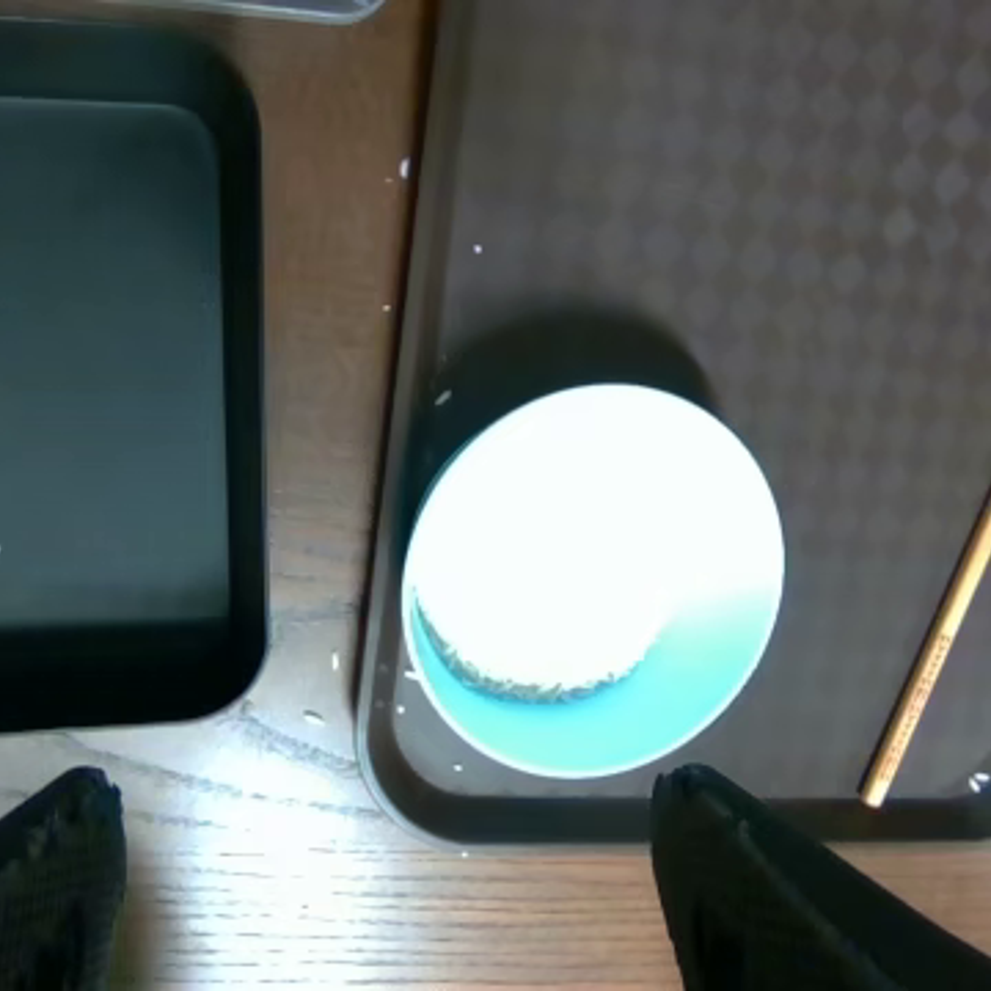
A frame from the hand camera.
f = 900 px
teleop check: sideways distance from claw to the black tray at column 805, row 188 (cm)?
14.5 cm right.
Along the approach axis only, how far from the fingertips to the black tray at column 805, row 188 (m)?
About 0.248 m.
